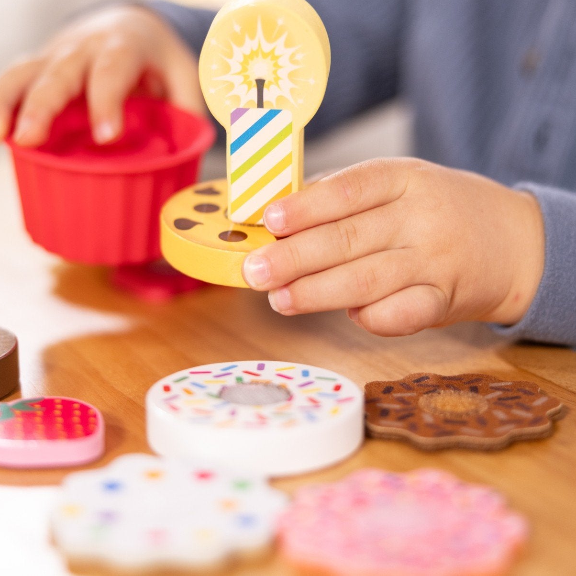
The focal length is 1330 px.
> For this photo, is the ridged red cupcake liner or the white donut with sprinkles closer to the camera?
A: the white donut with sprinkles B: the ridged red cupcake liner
A: the white donut with sprinkles
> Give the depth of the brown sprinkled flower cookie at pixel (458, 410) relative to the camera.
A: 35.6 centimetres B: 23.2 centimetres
A: 35.6 centimetres
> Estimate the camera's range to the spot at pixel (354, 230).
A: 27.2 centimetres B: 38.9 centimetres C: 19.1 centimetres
B: 38.9 centimetres
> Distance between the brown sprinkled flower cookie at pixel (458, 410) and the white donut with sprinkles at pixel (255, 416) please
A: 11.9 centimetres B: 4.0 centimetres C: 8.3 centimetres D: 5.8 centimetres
D: 5.8 centimetres
